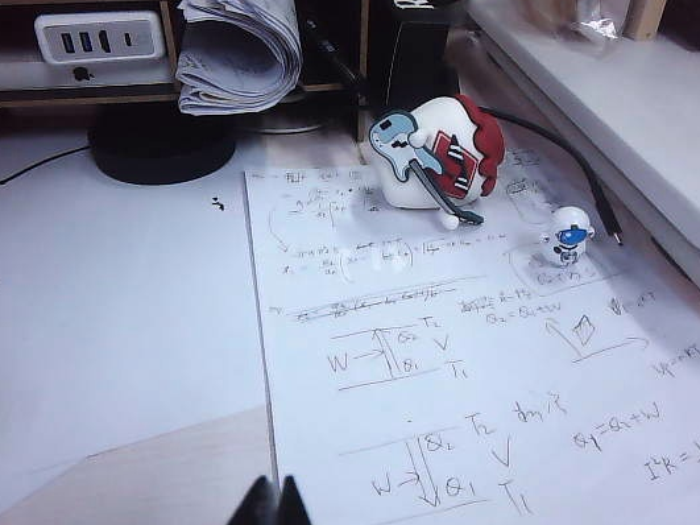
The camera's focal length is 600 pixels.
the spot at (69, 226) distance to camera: 357 millimetres
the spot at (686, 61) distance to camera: 438 millimetres
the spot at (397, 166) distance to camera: 344 millimetres
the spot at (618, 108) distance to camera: 373 millimetres
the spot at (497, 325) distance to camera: 300 millimetres
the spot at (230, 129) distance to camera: 421 millimetres
